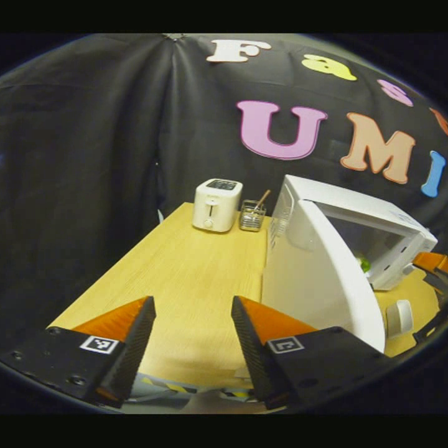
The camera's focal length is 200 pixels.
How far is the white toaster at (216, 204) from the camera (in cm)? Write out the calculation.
Actual span: about 13.0 cm
Edge pixels: (194, 200), (236, 209)
Apparent span = sqrt((236 - 194)^2 + (209 - 200)^2) = 43 px
Depth = focal length * actual span / apparent span = 200 * 13.0 / 43 = 60.5 cm
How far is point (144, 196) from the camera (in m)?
0.789
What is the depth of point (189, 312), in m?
0.351
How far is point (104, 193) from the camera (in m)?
0.573
